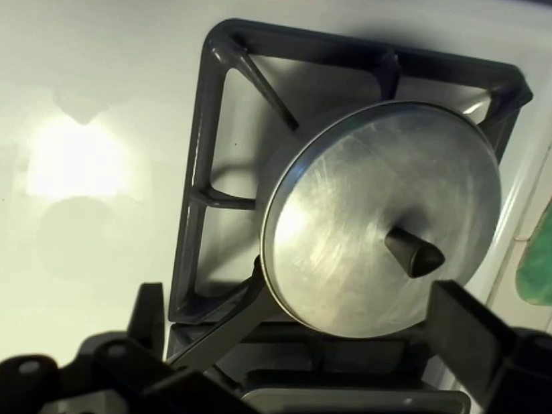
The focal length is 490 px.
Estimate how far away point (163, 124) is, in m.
0.343
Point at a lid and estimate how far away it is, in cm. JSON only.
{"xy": [382, 209], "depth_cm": 29.5}
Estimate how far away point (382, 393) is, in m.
0.390
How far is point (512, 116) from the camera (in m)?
0.401
